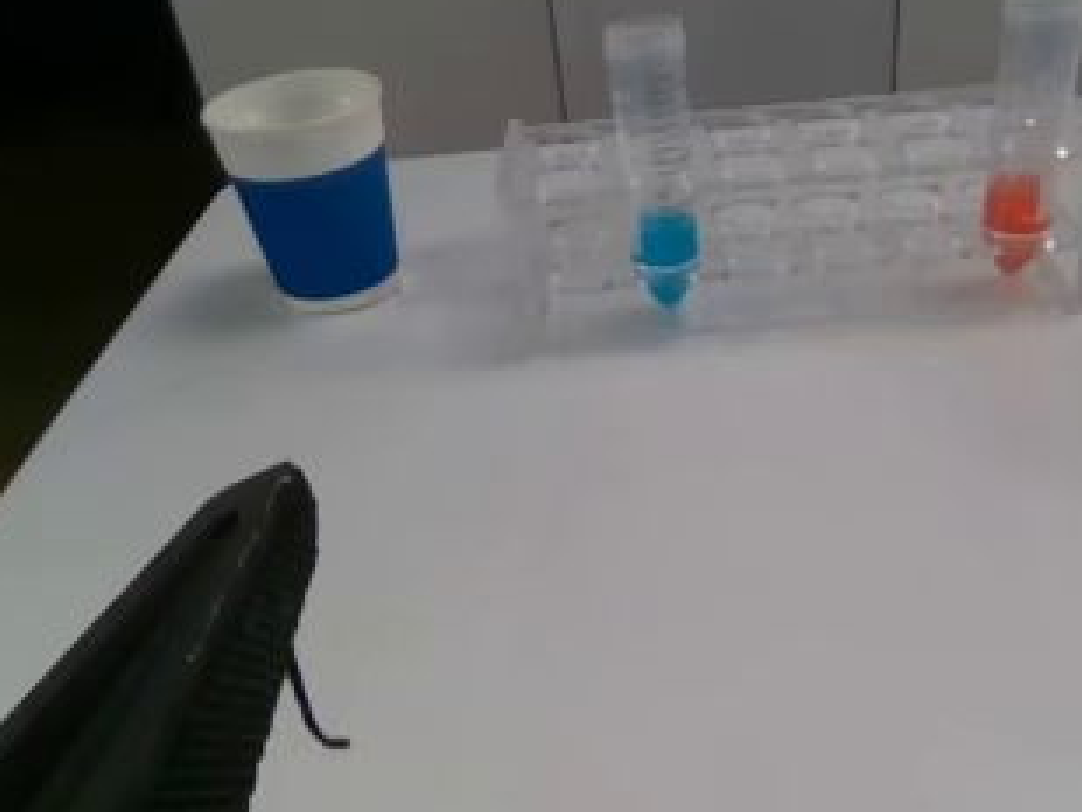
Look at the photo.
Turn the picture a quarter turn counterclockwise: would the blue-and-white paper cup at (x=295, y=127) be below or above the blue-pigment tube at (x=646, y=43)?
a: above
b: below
b
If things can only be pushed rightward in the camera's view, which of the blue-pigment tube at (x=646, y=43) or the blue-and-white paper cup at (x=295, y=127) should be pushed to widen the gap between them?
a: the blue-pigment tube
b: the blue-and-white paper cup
a
